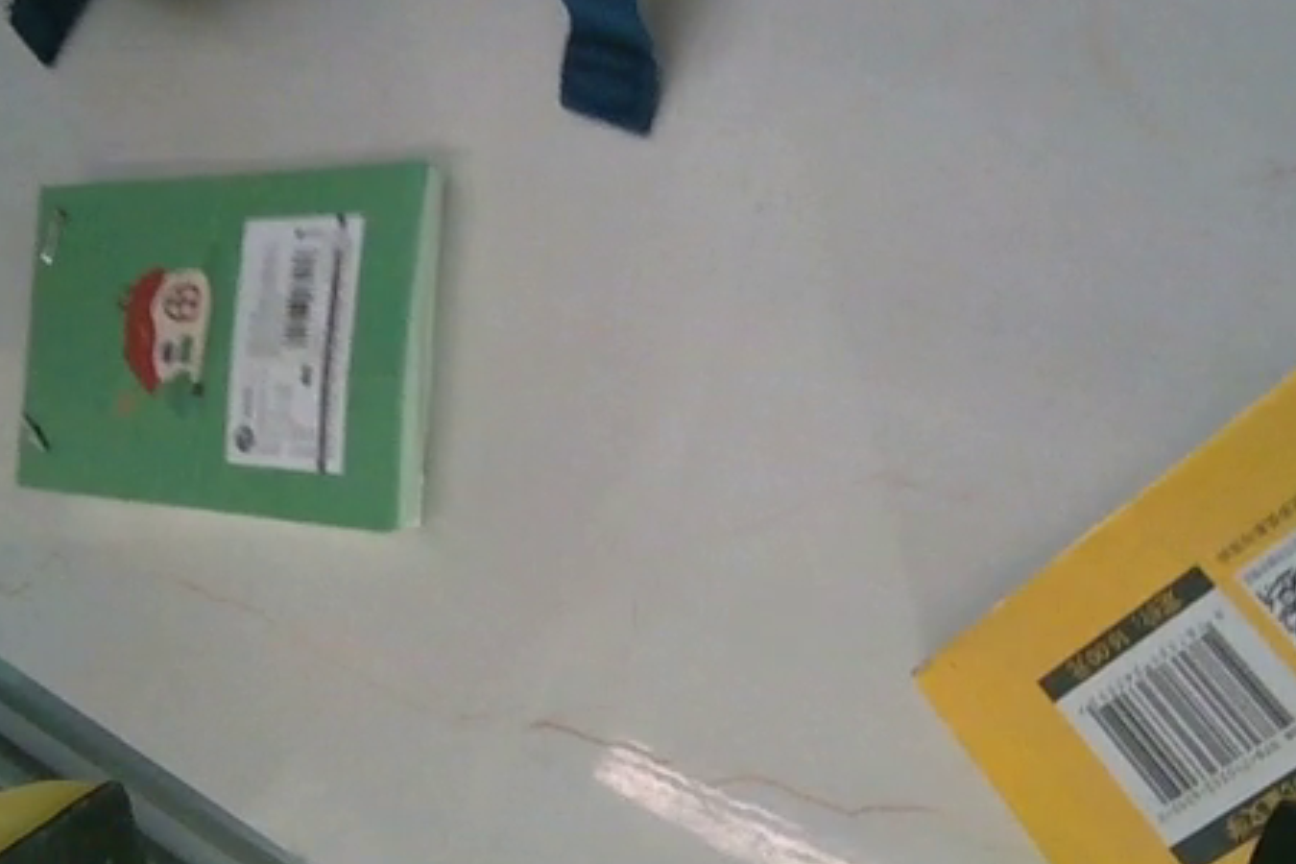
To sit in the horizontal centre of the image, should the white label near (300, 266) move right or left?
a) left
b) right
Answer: b
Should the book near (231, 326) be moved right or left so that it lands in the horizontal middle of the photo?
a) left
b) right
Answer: b
